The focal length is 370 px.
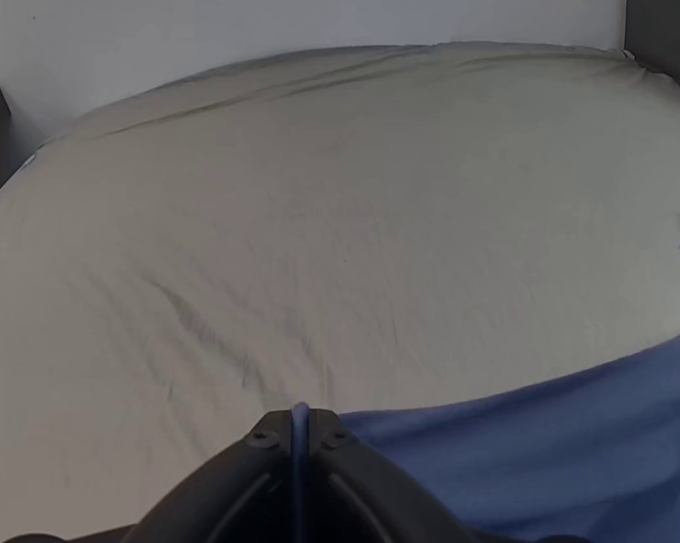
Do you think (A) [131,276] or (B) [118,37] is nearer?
(A) [131,276]

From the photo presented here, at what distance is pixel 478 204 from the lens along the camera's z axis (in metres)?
0.396

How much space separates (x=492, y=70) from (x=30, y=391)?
1022 mm

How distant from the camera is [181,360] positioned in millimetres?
285

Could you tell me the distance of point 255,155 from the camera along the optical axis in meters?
0.532

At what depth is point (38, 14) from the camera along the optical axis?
69.4 centimetres

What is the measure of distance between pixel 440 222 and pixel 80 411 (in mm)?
387

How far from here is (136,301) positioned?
1.104 feet

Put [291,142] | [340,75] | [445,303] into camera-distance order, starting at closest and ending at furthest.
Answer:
1. [445,303]
2. [291,142]
3. [340,75]

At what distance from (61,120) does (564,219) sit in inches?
55.91

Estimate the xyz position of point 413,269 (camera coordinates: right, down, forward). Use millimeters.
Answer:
(67, -1, 336)

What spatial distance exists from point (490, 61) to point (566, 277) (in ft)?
2.513

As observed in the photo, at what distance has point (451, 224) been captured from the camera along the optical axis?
37.7 centimetres

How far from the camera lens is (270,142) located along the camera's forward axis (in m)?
0.561

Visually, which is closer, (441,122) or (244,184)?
(244,184)

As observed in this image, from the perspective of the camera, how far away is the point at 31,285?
36.9 centimetres

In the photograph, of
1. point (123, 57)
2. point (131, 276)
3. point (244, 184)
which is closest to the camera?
point (131, 276)

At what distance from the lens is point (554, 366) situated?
251 millimetres

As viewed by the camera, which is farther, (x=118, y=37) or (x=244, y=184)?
(x=118, y=37)

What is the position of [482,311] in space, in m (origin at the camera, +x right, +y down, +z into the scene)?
(0.118, 0.034, 0.295)

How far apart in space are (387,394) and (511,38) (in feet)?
4.063

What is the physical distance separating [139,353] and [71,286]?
16.5cm

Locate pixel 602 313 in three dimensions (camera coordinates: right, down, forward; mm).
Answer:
(232, 39, 277)
